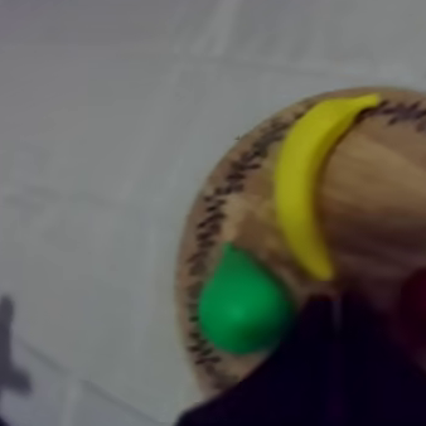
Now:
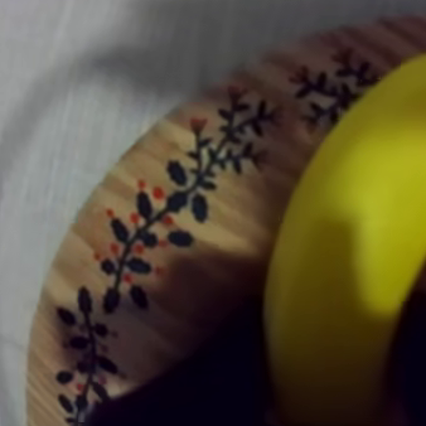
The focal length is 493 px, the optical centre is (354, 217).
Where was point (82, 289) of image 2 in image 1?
[216, 187]
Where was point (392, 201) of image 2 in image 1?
[314, 133]
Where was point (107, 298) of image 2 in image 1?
[228, 188]
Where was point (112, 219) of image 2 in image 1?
[232, 162]
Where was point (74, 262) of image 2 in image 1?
[215, 178]
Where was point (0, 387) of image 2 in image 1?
[160, 248]
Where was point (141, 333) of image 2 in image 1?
[237, 201]
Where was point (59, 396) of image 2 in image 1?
[196, 234]
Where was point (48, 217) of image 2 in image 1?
[202, 170]
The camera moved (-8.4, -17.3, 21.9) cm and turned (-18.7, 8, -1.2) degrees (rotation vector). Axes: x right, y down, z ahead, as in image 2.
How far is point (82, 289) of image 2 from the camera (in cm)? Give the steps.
Match in image 1: (216, 187)
Lens distortion: too large to triangulate
Depth ≈ 13.2 cm
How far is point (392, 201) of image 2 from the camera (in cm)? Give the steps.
Match in image 1: (314, 133)
Lens distortion: small
With the camera's turn undone = (314, 133) rotated by (18.7, -8, 1.2) degrees = (237, -56)
Disparity in y = -56 − 201 = -257 px
Pixels from centre = -56 − 217 = -273 px
Depth = (focal length × move down − pixels from centre × move ahead) / disparity = (493 × (-17.3) − (-273) × 21.9) / (-257) = (-8528.9 − (-5978.7)) / (-257) = -2550.2 / (-257) = 9.9 cm
